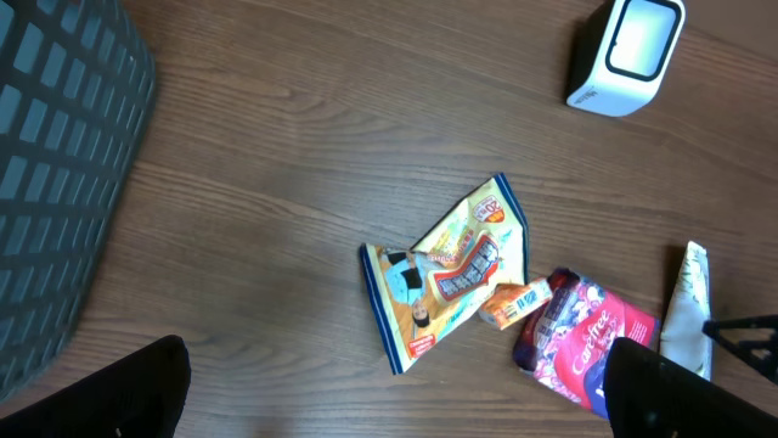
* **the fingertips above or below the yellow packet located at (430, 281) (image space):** below
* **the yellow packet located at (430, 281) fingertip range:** 33 cm
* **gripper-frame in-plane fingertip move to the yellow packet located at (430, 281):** 4 cm right, then 17 cm down
